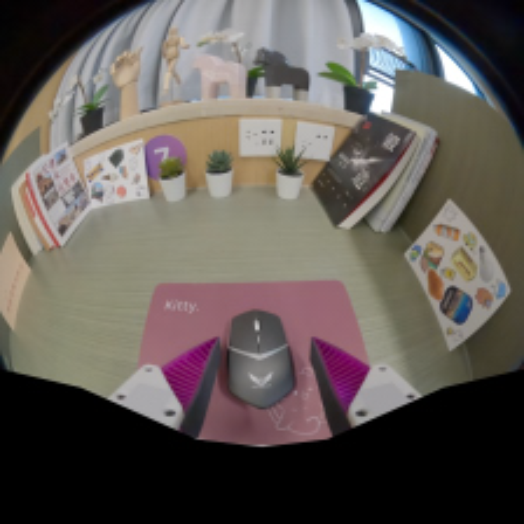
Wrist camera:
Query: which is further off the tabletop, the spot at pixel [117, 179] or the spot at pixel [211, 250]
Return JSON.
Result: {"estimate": "spot at pixel [117, 179]"}
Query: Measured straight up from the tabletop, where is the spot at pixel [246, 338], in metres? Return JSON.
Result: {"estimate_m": 0.030}
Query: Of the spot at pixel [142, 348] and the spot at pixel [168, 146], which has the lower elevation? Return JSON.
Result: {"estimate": "spot at pixel [142, 348]"}
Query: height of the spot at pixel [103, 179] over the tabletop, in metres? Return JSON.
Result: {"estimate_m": 0.077}
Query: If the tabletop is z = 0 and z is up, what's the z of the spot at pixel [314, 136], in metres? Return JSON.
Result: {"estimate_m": 0.134}
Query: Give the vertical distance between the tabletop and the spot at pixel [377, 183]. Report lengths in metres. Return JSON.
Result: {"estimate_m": 0.104}
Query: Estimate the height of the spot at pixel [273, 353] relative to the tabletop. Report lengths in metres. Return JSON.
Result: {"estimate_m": 0.034}
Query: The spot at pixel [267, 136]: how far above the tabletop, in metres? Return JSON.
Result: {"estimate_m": 0.125}
